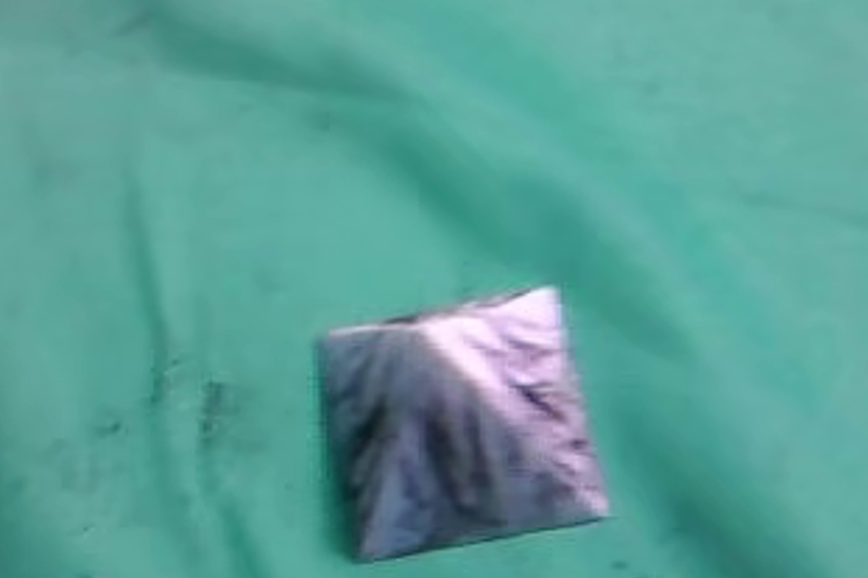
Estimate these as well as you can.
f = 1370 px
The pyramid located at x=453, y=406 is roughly 6.1 centimetres across.
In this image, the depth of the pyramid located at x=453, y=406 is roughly 32.7 centimetres.
